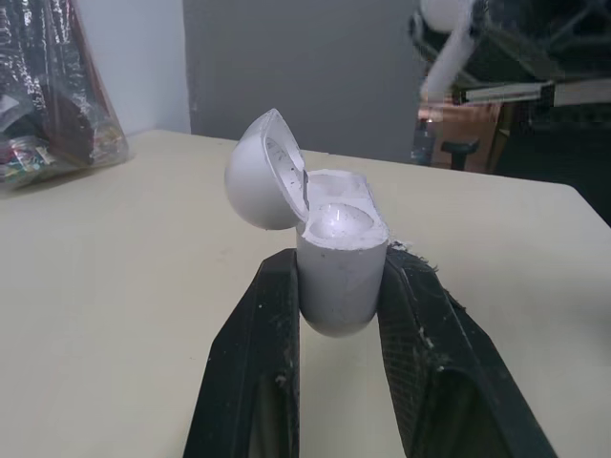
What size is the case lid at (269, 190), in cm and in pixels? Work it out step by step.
Physical size ≈ 2.4 cm
Opposite edges: (247, 130), (284, 228)
Size in pixels = √((284 − 247)² + (228 − 130)²) = 105 px
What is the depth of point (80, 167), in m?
0.485
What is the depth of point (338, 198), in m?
0.091
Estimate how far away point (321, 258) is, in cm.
7.7
